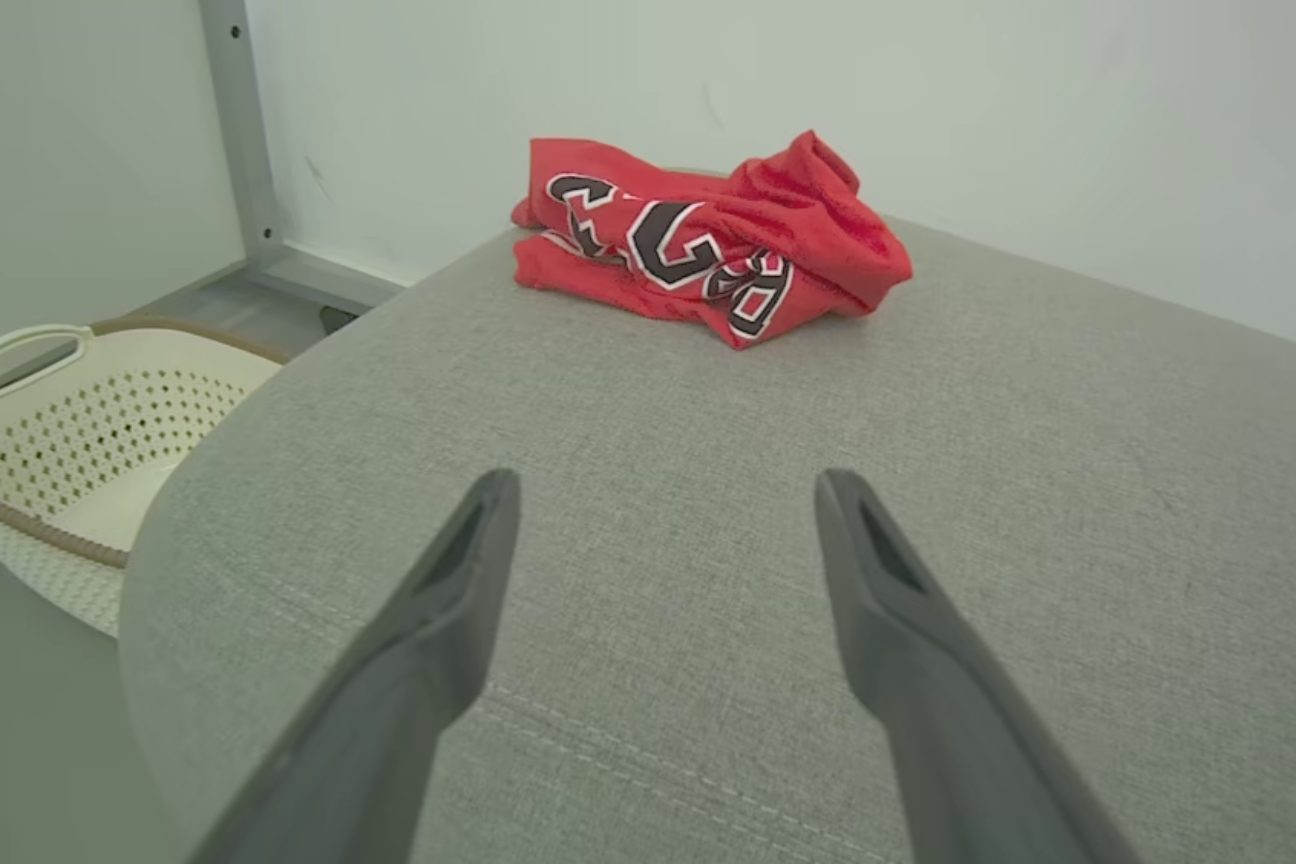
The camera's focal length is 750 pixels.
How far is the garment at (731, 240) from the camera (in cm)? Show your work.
Physical size ≈ 18.0 cm
Edges: (516, 247), (897, 236)
Apparent size = √((897 - 516)² + (247 - 236)²) = 381 px
Depth = focal length × physical size / apparent size = 750 × 18.0 / 381 = 35.4 cm
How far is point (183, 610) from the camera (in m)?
0.262
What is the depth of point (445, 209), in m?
0.816
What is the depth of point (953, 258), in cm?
45.7
